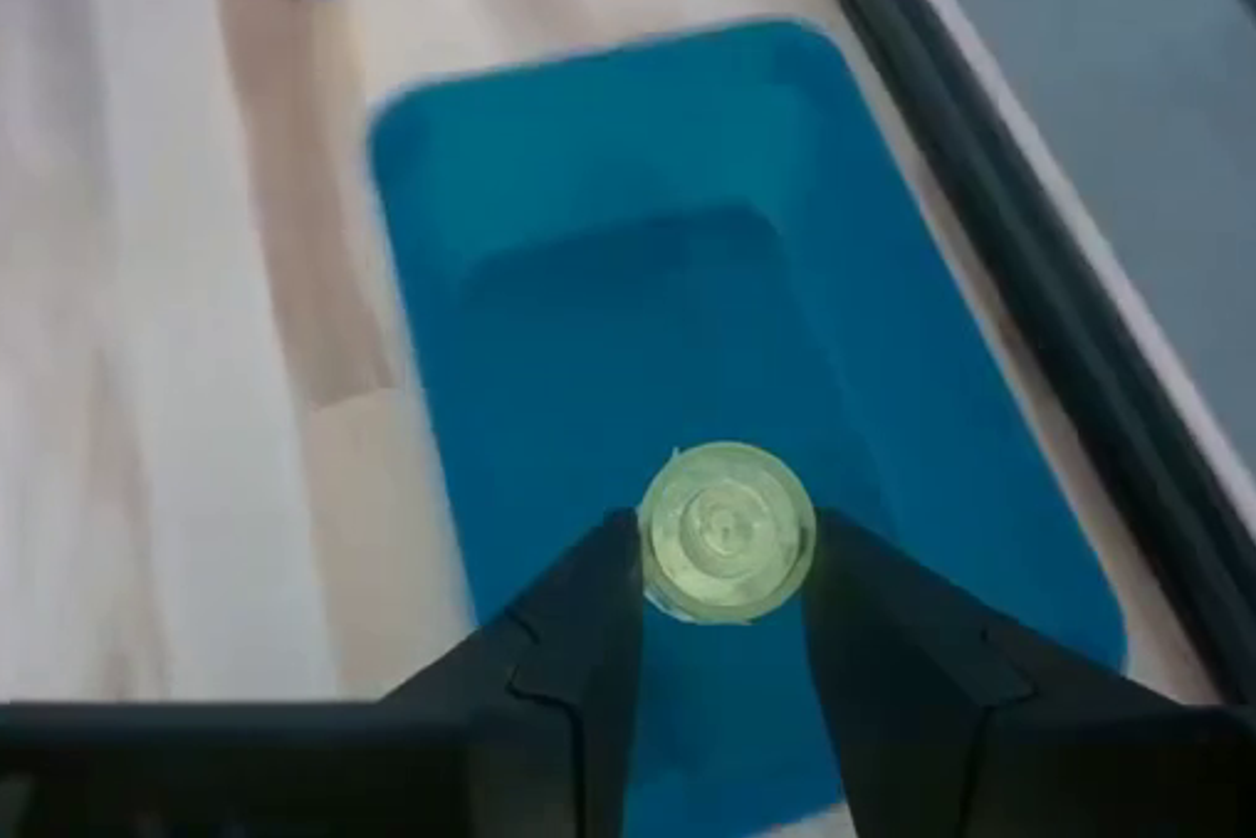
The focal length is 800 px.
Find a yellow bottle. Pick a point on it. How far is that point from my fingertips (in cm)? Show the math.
Where the fingertips would meet: pixel (723, 538), depth: about 10.9 cm
Yellow bottle: pixel (723, 535), depth: about 10.0 cm
Ahead = object depth - fingertip depth = 10.0 - 10.9 = -0.9 cm
Right of the fingertips: about -0.1 cm
Down from the fingertips: about -0.2 cm
Total distance = sqrt(ahead^2 + right^2 + down^2) = sqrt((-0.9)^2 + (-0.1)^2 + (-0.2)^2) = 0.9 cm
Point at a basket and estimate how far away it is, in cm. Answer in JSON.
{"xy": [597, 250], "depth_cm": 26.4}
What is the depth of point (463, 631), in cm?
21.9
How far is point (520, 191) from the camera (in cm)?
24.5
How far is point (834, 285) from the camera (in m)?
0.252
